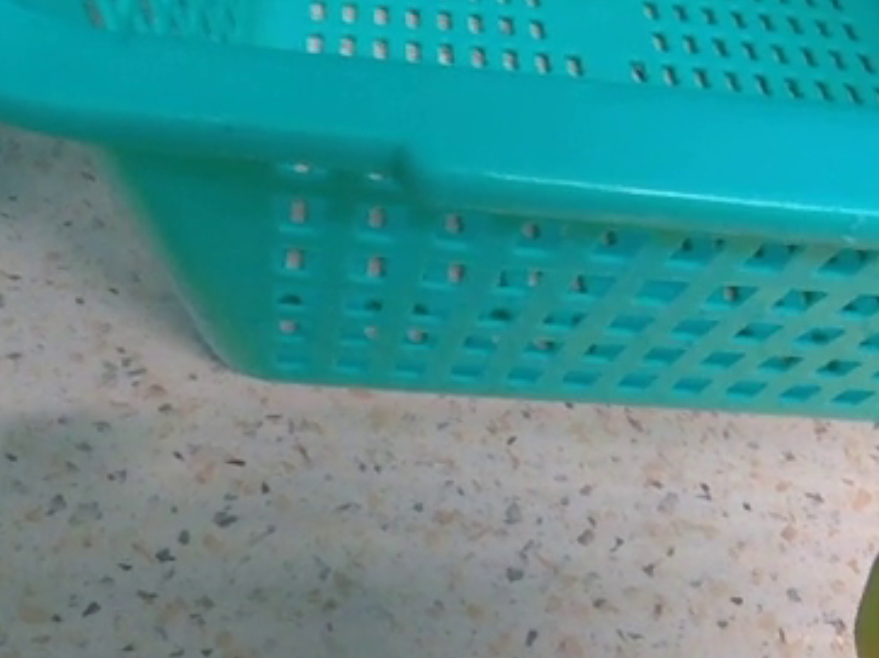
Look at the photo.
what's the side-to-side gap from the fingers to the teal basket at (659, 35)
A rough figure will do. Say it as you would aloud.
right eight centimetres
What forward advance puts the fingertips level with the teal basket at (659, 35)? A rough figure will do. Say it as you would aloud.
twenty-one centimetres
